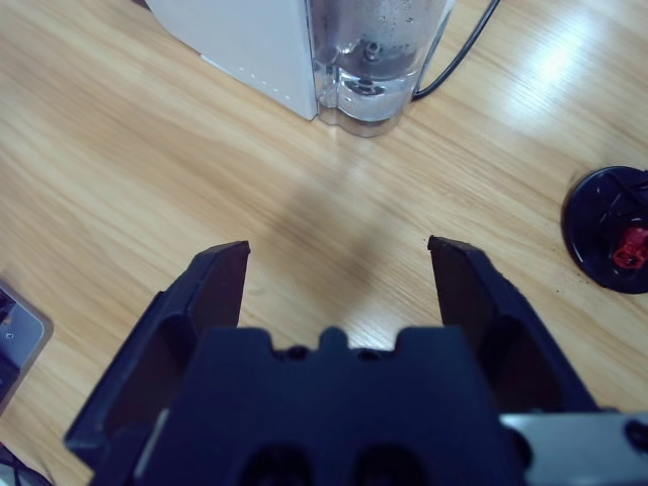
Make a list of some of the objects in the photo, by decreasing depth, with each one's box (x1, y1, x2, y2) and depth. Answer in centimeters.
1. round black base: [562, 166, 648, 294], 24.9 cm
2. gray metal device: [0, 281, 53, 411], 24.1 cm
3. white coffee machine: [146, 0, 454, 136], 19.6 cm

